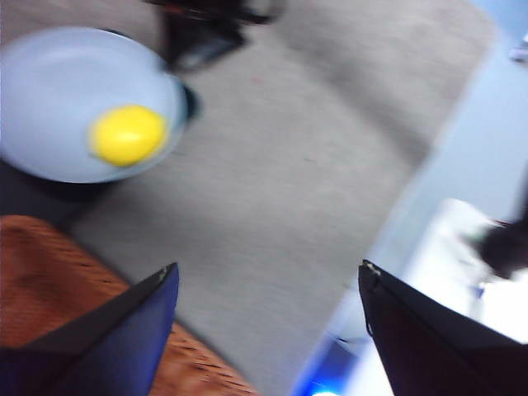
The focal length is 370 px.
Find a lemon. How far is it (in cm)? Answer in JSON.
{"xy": [125, 136], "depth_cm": 38.6}
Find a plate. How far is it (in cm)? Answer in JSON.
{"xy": [49, 90], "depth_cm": 44.4}
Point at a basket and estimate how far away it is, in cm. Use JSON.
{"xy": [41, 271], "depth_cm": 35.1}
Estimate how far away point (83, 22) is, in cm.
50.4
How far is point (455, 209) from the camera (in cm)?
50.8
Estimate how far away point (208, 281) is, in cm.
40.0
